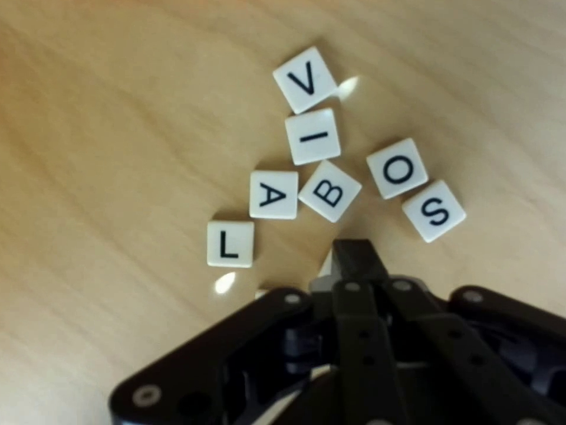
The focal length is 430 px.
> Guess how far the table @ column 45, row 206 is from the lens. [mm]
177 mm
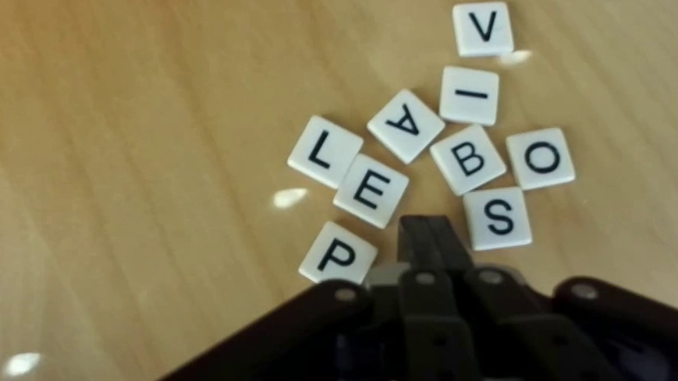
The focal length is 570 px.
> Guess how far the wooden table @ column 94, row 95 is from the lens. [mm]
186 mm
